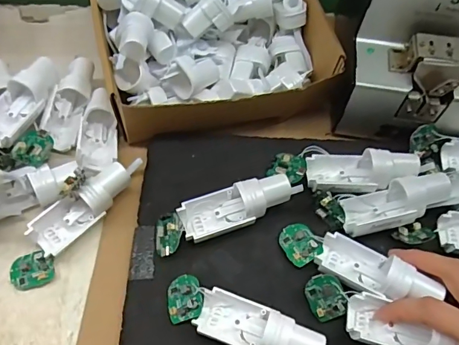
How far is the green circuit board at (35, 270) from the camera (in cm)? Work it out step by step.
Edge pixels: (9, 270), (55, 270)
True span ≈ 3.7 cm
Span in pixels = 55 - 9 = 46 px
Focal length ≈ 440 px
Distance from the camera = focal length × true span / span in pixels = 440 × 3.7 / 46 = 35.4 cm
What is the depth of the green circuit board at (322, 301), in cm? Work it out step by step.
Edge pixels: (317, 274), (334, 318)
True span ≈ 3.6 cm
Span in pixels = √((334 - 317)² + (318 - 274)²) = 47 px
Distance from the camera = focal length × true span / span in pixels = 440 × 3.6 / 47 = 33.7 cm
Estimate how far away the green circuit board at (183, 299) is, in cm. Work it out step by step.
Edge pixels: (184, 274), (184, 321)
True span ≈ 3.7 cm
Span in pixels = 321 - 274 = 47 px
Distance from the camera = focal length × true span / span in pixels = 440 × 3.7 / 47 = 34.6 cm
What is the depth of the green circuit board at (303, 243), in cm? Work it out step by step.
Edge pixels: (285, 227), (313, 260)
True span ≈ 3.6 cm
Span in pixels = √((313 - 285)² + (260 - 227)²) = 43 px
Distance from the camera = focal length × true span / span in pixels = 440 × 3.6 / 43 = 36.8 cm
